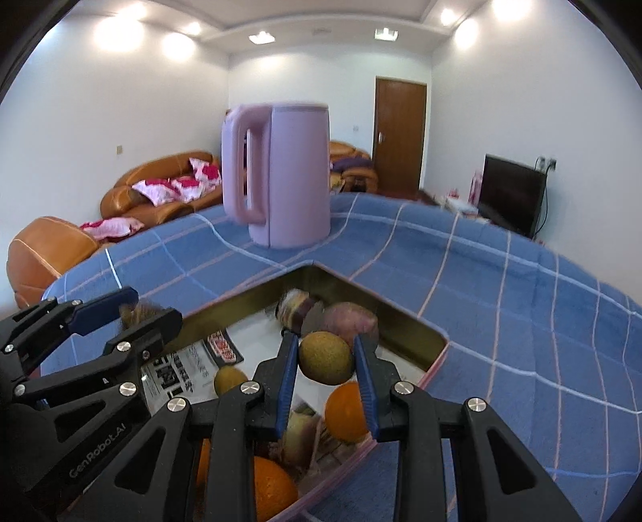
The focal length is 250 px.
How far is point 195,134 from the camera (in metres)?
2.85

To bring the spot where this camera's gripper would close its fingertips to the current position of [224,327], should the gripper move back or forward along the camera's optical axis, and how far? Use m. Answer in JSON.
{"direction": "forward", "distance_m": 0.067}

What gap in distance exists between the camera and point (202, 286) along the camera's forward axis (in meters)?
0.27

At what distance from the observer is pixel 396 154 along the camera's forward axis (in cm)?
368.1

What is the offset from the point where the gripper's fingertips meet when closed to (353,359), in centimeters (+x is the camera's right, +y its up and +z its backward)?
(1.3, -0.3, 1.7)

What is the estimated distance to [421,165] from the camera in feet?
12.19

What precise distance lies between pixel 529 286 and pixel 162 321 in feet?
1.26

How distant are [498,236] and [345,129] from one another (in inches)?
158.76

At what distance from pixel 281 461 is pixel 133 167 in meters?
3.07

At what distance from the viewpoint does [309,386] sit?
169 millimetres

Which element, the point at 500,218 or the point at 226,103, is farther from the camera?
the point at 226,103

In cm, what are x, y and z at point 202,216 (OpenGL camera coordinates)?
(-22.2, 10.9, -40.2)

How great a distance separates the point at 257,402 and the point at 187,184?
2.62 m

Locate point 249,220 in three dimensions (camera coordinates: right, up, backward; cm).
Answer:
(-9.9, 7.6, -31.6)

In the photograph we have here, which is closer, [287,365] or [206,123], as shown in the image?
[287,365]

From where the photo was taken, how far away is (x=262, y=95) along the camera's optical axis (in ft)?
10.94

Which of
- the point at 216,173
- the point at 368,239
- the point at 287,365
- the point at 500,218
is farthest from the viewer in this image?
the point at 216,173

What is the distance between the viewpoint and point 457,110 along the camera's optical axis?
2188 millimetres

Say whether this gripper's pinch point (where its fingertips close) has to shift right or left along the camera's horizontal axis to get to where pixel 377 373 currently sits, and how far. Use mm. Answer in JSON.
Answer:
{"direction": "right", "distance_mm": 19}

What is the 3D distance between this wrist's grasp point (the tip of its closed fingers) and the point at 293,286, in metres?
0.11

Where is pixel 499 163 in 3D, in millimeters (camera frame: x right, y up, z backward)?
(1299, 832, -1332)

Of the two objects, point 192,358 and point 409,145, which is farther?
point 409,145

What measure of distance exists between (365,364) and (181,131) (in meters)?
3.77

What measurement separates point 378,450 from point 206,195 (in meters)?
2.58

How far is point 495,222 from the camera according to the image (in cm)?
145.8

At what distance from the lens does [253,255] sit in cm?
34.0

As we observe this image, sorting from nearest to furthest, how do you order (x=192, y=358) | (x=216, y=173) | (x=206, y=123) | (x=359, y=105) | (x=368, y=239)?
1. (x=192, y=358)
2. (x=368, y=239)
3. (x=216, y=173)
4. (x=206, y=123)
5. (x=359, y=105)
